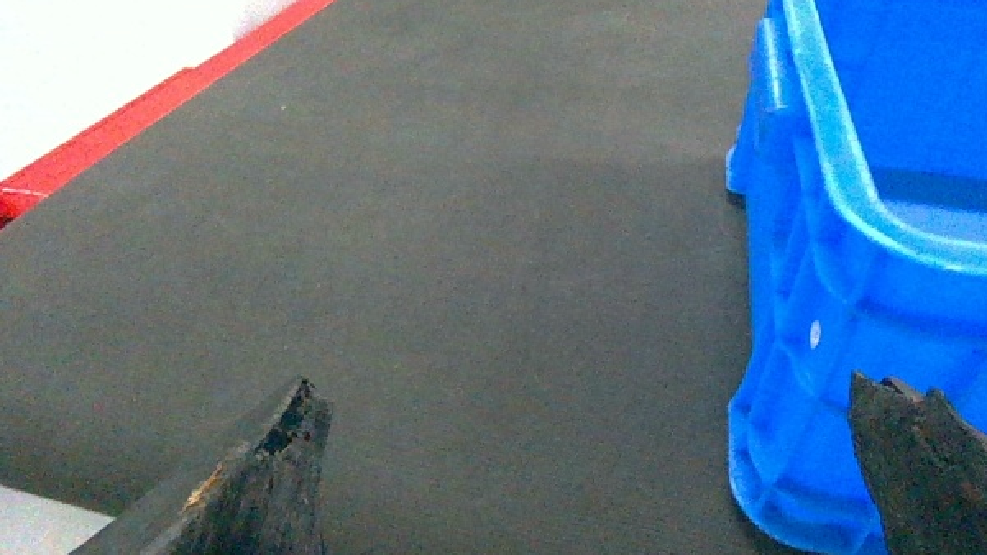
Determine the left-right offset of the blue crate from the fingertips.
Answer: Roughly 9.5 cm right.
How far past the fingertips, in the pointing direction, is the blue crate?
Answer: The blue crate: 7.9 cm.
